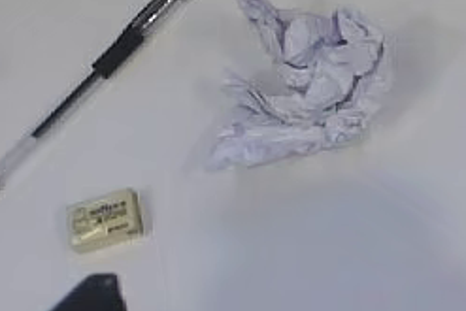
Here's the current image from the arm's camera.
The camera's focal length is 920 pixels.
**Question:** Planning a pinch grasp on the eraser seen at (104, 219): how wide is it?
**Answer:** 0.9 inches

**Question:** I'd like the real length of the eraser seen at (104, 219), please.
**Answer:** 1.4 inches

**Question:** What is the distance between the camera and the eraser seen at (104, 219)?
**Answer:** 17.1 inches

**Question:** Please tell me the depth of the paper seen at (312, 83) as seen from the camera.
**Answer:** 17.0 inches

